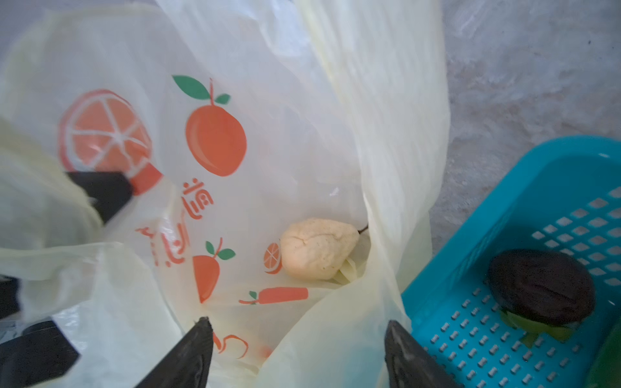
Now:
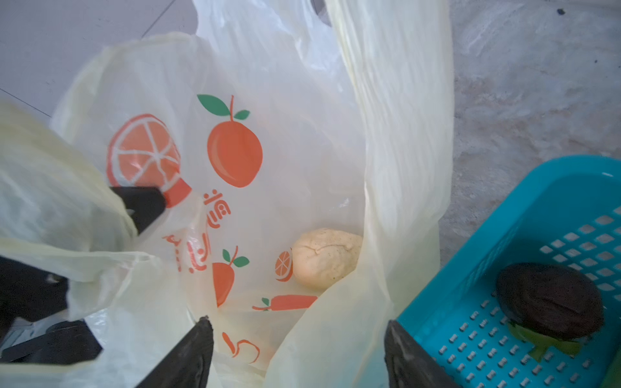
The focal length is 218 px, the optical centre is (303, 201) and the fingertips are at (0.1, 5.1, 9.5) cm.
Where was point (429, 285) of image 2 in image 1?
[421, 274]
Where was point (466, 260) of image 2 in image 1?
[459, 248]
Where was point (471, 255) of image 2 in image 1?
[463, 243]
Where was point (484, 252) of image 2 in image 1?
[477, 240]
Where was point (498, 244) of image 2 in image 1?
[491, 231]
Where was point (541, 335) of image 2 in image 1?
[533, 321]
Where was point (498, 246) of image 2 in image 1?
[490, 233]
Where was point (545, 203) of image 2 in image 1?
[539, 187]
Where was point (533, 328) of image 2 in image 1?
[525, 314]
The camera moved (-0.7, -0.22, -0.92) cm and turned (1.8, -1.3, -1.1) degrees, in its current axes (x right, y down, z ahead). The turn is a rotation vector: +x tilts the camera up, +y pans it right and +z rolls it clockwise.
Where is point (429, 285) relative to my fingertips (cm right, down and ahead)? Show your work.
Same point in image 1: (421, 274)
Lens distortion: small
With the camera's turn undone = (421, 274) rotated by (-1.8, 1.3, 1.1) degrees = (427, 285)
Parallax in x = 427 - 429 = -2 px, too small to triangulate
Depth ≈ 15.3 cm
Right of the camera ≈ 8.9 cm
Down from the camera ≈ 5.5 cm
Offset = (right, down, depth) - fingertips = (8.9, 5.5, 15.3) - (0.1, 5.1, 9.5) = (8.8, 0.4, 5.8) cm
Between the fingers? no
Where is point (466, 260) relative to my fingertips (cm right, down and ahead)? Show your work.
Same point in image 1: (459, 248)
Lens distortion: small
With the camera's turn undone = (459, 248) rotated by (-1.8, 1.3, 1.1) degrees = (467, 259)
Parallax in x = 467 - 466 = 1 px, too small to triangulate
Depth ≈ 15.1 cm
Right of the camera ≈ 11.4 cm
Down from the camera ≈ 3.8 cm
Offset = (right, down, depth) - fingertips = (11.4, 3.8, 15.1) - (0.1, 5.1, 9.5) = (11.3, -1.3, 5.6) cm
Between the fingers? no
